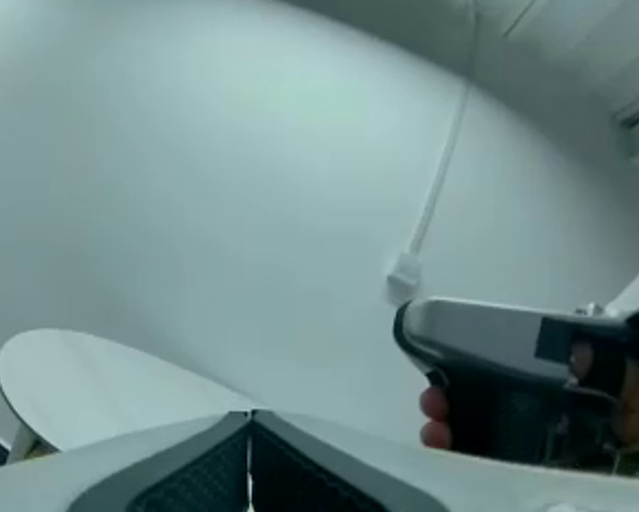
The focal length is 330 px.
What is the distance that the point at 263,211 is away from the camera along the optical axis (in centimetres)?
104.4

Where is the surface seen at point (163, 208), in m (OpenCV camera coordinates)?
(-0.510, -0.157, 0.997)

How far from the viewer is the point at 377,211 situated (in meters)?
1.101

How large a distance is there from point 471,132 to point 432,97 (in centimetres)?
20.0

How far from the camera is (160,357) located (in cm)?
93.4

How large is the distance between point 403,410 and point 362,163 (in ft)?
2.735

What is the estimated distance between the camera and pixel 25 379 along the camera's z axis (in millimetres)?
393

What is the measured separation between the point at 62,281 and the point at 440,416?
1200mm

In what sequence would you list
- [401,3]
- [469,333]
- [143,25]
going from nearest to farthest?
[469,333], [143,25], [401,3]

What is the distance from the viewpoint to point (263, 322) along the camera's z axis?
99.9cm

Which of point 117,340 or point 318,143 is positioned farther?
point 318,143

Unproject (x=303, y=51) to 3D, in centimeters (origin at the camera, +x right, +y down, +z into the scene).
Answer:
(-4.1, -78.7, 115.3)

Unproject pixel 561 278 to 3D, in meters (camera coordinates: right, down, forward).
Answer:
(0.952, 0.089, 1.192)

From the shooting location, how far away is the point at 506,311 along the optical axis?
0.442 ft

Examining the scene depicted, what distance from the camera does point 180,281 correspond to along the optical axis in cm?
97.5

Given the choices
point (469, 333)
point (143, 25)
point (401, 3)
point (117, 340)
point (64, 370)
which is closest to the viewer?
point (469, 333)

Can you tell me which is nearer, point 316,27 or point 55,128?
point 55,128

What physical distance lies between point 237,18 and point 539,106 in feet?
4.387

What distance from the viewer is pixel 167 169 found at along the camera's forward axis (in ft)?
3.336

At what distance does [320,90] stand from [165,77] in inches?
23.14

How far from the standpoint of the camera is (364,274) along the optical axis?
1066 mm

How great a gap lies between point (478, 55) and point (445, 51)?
16.4 centimetres
